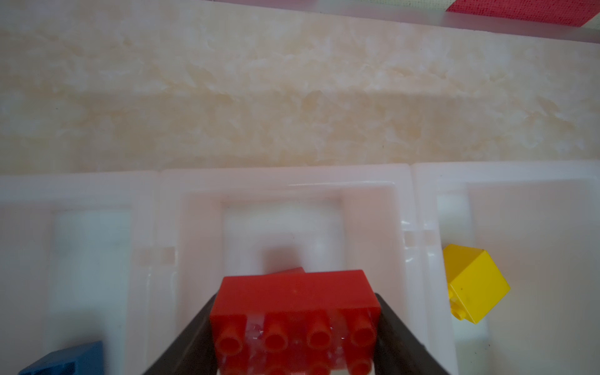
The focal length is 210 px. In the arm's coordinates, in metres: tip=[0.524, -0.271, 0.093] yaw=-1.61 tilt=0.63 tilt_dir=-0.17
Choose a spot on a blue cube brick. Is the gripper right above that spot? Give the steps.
Blue cube brick: at (80, 360)
Spot straight below the gripper: (294, 304)
Offset right in the picture ≈ -0.125 m
Offset up in the picture ≈ -0.044 m
Picture right, in the arm's axes = (cos(yaw), sin(yaw)) = (cos(-1.61), sin(-1.61)) = (-0.039, -0.999)
Picture up, in the arm's axes = (-sin(yaw), cos(yaw)) = (0.999, -0.039)
Move = offset right × picture right + offset up × picture up = -0.125 × (-0.039, -0.999) + (-0.044) × (0.999, -0.039) = (-0.039, 0.127) m
Target = tip + move = (0.524, -0.271) + (-0.039, 0.127) = (0.485, -0.144) m
Distance to move = √((-0.039)² + 0.127²) = 0.133 m
Lined up (within 0.02 m)? 0.133 ≥ 0.02, so no
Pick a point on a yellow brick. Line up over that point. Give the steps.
Yellow brick: at (478, 285)
Spot straight below the gripper: (294, 304)
Offset right in the picture ≈ 0.135 m
Offset up in the picture ≈ -0.008 m, after correcting for the viewing angle (in raw pixels, the point is above the landing spot)
Picture right, in the arm's axes = (cos(yaw), sin(yaw)) = (cos(-1.61), sin(-1.61)) = (-0.039, -0.999)
Picture up, in the arm's axes = (-sin(yaw), cos(yaw)) = (0.999, -0.039)
Move = offset right × picture right + offset up × picture up = 0.135 × (-0.039, -0.999) + (-0.008) × (0.999, -0.039) = (-0.013, -0.135) m
Target = tip + move = (0.524, -0.271) + (-0.013, -0.135) = (0.511, -0.406) m
Distance to move = √((-0.013)² + (-0.135)²) = 0.136 m
Already lined up (within 0.02 m)? 0.136 ≥ 0.02, so no
